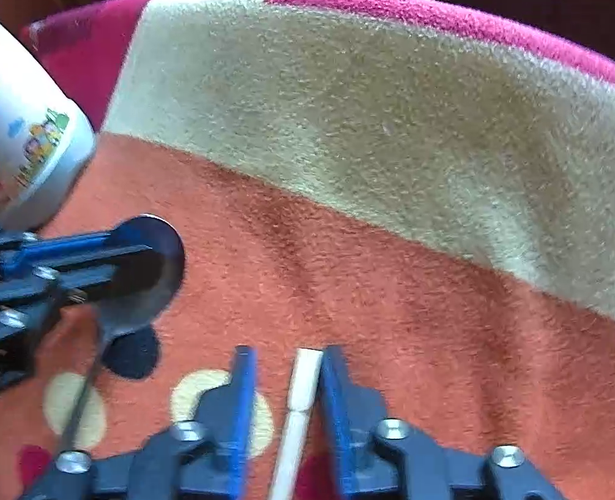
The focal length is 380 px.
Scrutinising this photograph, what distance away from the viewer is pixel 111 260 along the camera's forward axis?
12.7 cm

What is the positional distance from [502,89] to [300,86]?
0.081 metres

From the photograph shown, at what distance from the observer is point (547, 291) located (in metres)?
0.109

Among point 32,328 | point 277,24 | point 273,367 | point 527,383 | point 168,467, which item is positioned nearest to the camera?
point 168,467

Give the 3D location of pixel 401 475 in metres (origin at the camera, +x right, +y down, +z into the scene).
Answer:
(0.020, 0.046, 0.066)

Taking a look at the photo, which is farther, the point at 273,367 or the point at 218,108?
the point at 218,108

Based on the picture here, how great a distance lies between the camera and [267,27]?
5.99 inches

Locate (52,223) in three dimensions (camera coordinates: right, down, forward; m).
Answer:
(-0.148, -0.017, 0.184)

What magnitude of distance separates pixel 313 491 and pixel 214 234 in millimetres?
107

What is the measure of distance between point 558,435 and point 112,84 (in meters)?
0.288

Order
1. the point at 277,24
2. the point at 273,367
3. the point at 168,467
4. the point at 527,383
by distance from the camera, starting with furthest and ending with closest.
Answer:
the point at 277,24
the point at 273,367
the point at 527,383
the point at 168,467

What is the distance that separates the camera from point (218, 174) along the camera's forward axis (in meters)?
0.166

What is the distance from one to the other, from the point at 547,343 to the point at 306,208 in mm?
102

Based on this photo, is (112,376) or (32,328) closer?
(32,328)

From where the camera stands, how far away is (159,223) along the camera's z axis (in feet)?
0.487

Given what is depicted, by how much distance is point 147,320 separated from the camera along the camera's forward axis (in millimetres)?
143

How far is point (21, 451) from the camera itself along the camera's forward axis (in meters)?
0.122

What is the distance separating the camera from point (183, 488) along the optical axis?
60mm

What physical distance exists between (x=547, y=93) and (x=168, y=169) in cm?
16.9

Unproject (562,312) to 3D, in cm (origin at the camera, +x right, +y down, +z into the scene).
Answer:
(8.6, 2.0, 10.5)

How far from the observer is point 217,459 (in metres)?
0.069

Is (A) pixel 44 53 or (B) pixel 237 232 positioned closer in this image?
(B) pixel 237 232

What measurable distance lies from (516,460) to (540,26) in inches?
32.82
